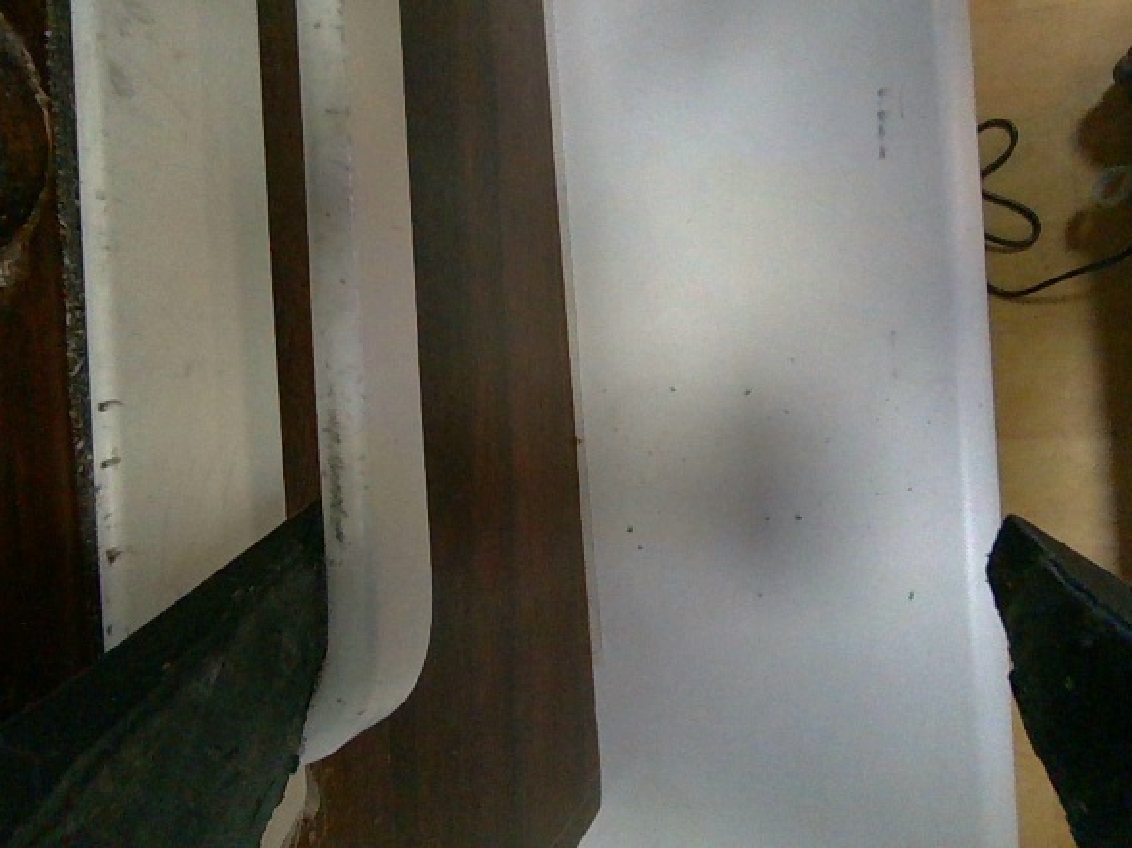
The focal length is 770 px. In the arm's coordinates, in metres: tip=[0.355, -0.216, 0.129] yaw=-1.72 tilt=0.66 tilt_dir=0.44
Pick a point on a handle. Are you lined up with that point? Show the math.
Handle: pixel (363, 407)
Spot straight below the gripper: (804, 463)
Offset right in the picture: about -0.030 m
Offset up in the picture: about 0.016 m
Picture right, in the arm's axes = (cos(yaw), sin(yaw)) = (cos(-1.72), sin(-1.72)) = (-0.149, -0.989)
Picture up, in the arm's axes = (-sin(yaw), cos(yaw)) = (0.989, -0.149)
Move = offset right * picture right + offset up * picture up = -0.030 * (-0.149, -0.989) + 0.016 * (0.989, -0.149) = (0.020, 0.027) m
New position = tip + move = (0.355, -0.216) + (0.020, 0.027) = (0.375, -0.189) m
Distance to move = sqrt(0.020^2 + 0.027^2) = 0.034 m
Lined up (within 0.02 m)? 0.034 >= 0.02, so no
